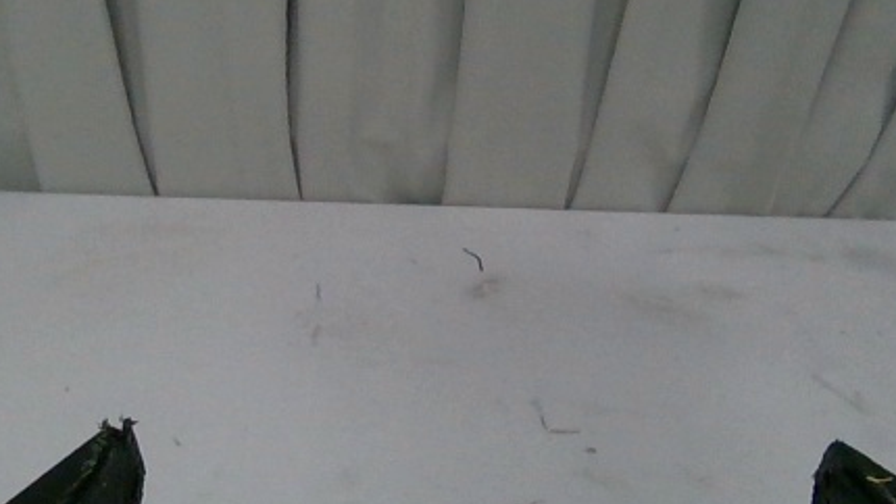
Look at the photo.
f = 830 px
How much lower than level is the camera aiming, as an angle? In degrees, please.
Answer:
30
